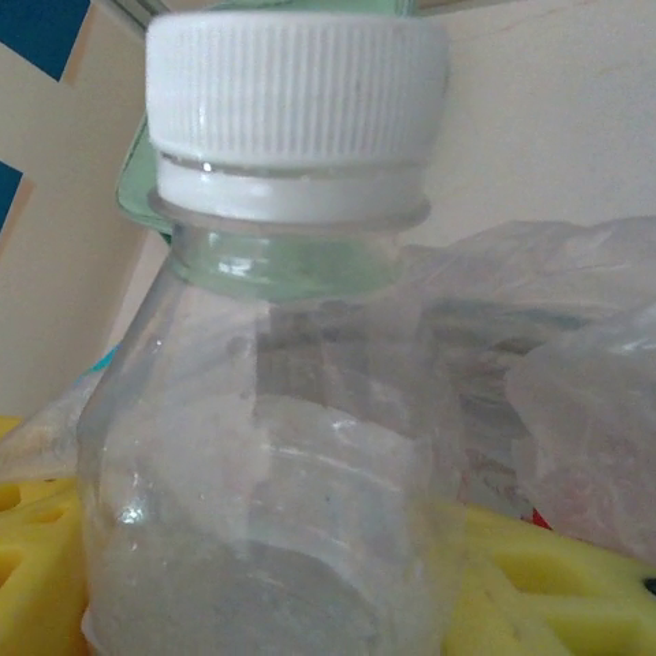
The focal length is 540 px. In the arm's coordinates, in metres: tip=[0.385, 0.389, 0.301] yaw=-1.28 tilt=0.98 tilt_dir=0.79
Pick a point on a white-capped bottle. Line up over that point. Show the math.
White-capped bottle: pixel (275, 383)
Where the gripper would land: (543, 523)
Error right in the image ~ 0.018 m, ignoring height (the point only appears left of the landing spot because of the viewpoint)
Error up in the image ~ 0.018 m
Image right, in the arm's axes = (cos(yaw), sin(yaw)) = (cos(-1.28), sin(-1.28)) = (0.287, -0.958)
Image up, in the arm's axes = (-sin(yaw), cos(yaw)) = (0.958, 0.287)
Move = error right * image right + error up * image up = 0.018 * (0.287, -0.958) + 0.018 * (0.958, 0.287) = (0.022, -0.012) m
Goal = tip + move = (0.385, 0.389) + (0.022, -0.012) = (0.407, 0.377) m
Length of the move = sqrt(0.022**2 + (-0.012)**2) = 0.025 m
Lined up already (within 0.02 m)? 0.025 >= 0.02, so no
